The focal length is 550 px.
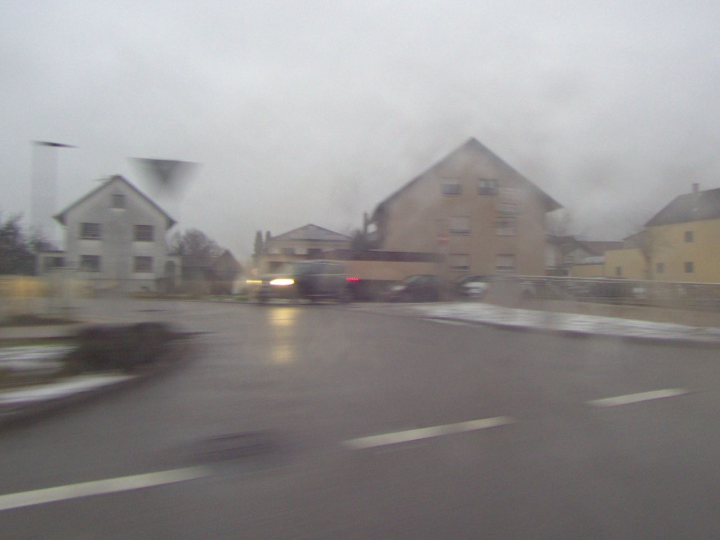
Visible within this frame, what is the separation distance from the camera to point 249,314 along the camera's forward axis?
14.5 metres

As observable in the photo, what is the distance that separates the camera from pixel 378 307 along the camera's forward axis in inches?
654

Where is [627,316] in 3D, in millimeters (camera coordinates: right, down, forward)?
(6628, 1116, 13665)

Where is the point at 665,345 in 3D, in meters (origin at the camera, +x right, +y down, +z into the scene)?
(5.61, 1.33, 10.13)

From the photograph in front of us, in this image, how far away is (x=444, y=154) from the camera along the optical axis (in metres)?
40.9

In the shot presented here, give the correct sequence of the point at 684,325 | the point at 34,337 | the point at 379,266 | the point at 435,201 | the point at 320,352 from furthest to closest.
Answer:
the point at 435,201, the point at 379,266, the point at 684,325, the point at 34,337, the point at 320,352

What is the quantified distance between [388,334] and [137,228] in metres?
45.0

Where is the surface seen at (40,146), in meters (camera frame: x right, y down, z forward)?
(-7.64, -2.83, 13.27)

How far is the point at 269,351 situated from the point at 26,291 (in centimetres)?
861

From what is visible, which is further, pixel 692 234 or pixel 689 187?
pixel 689 187

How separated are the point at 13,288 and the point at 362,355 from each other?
1073 cm

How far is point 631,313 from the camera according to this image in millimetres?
14322

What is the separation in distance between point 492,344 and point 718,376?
135 inches

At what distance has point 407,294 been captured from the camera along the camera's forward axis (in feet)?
93.2

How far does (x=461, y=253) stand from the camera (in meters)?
41.5

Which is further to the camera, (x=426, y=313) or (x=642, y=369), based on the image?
(x=426, y=313)

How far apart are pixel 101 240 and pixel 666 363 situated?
49553 millimetres

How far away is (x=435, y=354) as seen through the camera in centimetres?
863

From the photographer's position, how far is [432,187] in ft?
136

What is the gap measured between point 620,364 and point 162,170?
25.9 ft

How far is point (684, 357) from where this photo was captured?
8628 millimetres

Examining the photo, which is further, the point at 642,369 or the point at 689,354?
the point at 689,354

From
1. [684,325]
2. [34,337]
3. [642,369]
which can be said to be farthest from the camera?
[684,325]
